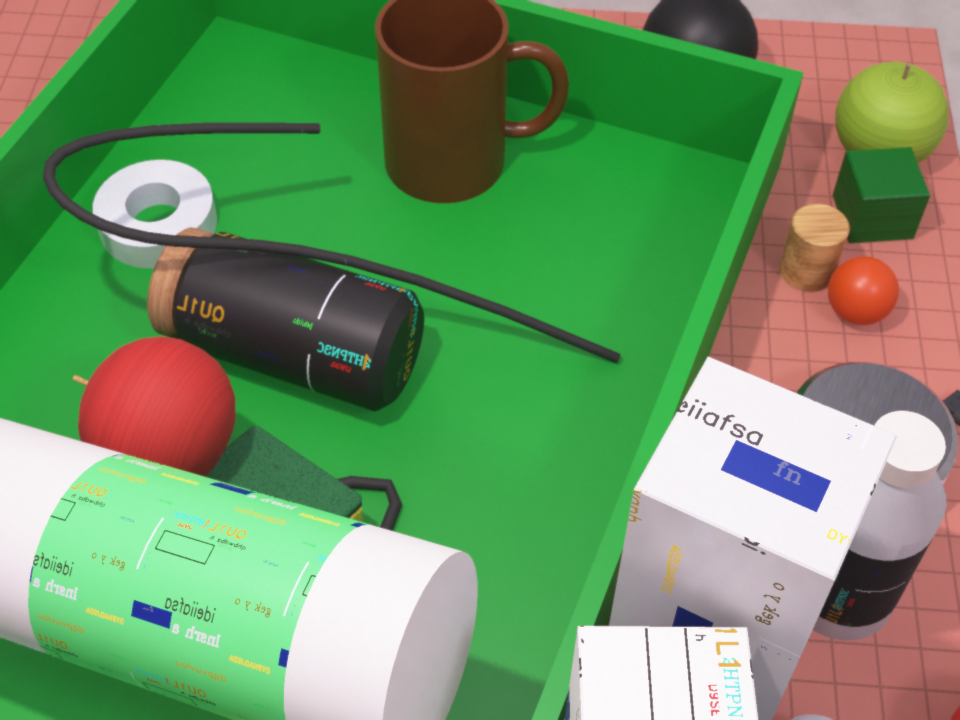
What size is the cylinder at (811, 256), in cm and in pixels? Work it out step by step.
Real span ≈ 5.0 cm
Opposite edges: (802, 290), (826, 205)
Span in the image = √((826 − 802)² + (290 − 205)²) = 88 px
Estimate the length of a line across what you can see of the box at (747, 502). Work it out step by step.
Real span ≈ 9.6 cm
Opposite edges: (694, 626), (795, 394)
Span in the image = √((795 − 694)² + (626 − 394)²) = 253 px
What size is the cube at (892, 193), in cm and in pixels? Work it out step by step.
Real span ≈ 5.9 cm
Opposite edges: (833, 198), (928, 191)
Span in the image = √((928 − 833)² + (198 − 191)²) = 95 px
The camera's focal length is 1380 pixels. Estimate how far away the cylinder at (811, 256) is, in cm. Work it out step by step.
Depth = focal length × real span ÷ span in the image = 1380 × 5.0 ÷ 88 = 78.4 cm
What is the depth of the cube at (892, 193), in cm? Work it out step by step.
Depth = focal length × real span ÷ span in the image = 1380 × 5.9 ÷ 95 = 85.7 cm
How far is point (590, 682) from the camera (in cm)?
47.9
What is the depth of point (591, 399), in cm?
74.7
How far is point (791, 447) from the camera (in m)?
0.48
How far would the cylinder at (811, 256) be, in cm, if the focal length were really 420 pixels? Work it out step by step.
Depth = focal length × real span ÷ span in the image = 420 × 5.0 ÷ 88 = 23.9 cm
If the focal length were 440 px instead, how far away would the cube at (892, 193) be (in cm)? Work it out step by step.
Depth = focal length × real span ÷ span in the image = 440 × 5.9 ÷ 95 = 27.3 cm
